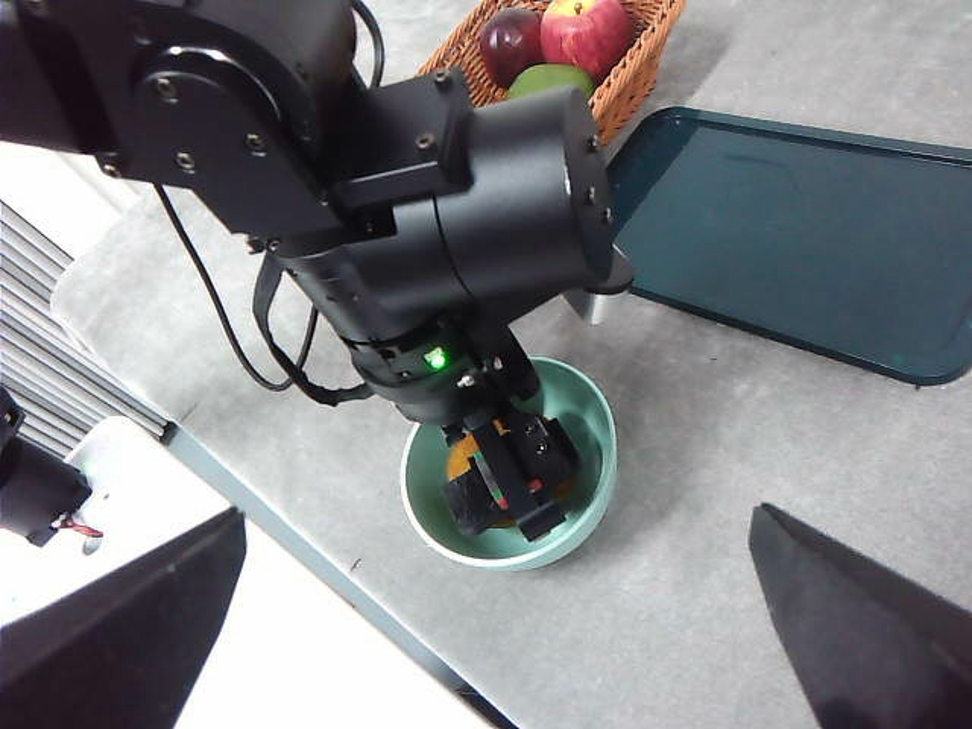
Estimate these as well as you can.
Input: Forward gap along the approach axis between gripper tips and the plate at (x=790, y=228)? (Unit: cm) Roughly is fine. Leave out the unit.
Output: 33
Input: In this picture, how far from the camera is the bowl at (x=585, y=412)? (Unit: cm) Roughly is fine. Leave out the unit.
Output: 38
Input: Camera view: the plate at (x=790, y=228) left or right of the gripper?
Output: right
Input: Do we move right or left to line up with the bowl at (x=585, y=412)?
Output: right
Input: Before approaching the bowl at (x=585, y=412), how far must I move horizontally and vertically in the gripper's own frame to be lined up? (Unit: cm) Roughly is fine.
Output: right: 5 / down: 9
